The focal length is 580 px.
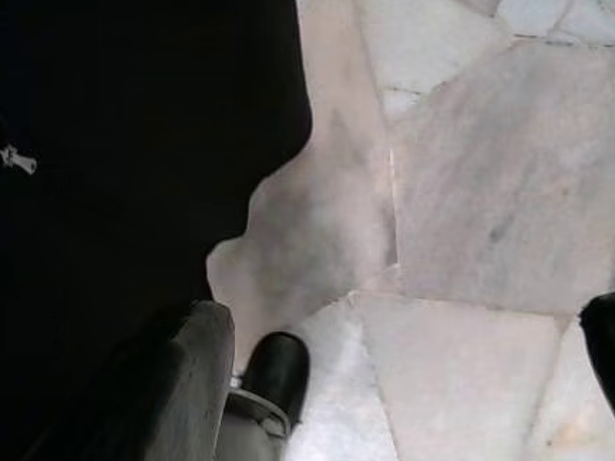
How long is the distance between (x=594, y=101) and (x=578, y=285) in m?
0.206

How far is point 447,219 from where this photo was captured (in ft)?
2.121

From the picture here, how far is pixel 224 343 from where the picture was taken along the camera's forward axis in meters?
0.093

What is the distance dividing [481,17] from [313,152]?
0.235 m

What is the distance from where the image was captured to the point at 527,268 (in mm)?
637

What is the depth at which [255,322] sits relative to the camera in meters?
0.624

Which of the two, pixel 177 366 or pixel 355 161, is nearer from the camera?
pixel 177 366

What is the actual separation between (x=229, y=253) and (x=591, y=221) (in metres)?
0.408

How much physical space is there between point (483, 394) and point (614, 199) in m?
0.263

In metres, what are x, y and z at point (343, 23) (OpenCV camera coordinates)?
(0.040, -0.225, 0.636)

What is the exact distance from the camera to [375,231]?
627mm

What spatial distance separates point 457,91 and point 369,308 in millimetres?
263

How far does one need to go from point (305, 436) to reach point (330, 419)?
34 millimetres

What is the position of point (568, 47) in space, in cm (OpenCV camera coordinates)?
(29.3, -20.5, 64.4)

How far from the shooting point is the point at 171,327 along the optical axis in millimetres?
81

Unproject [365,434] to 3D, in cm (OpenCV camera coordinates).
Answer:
(6.3, 22.5, 62.2)

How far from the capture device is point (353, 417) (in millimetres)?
624

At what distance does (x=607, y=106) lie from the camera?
0.637m

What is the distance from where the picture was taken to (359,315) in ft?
2.080

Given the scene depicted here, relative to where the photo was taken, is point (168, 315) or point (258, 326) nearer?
point (168, 315)

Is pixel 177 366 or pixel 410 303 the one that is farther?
pixel 410 303
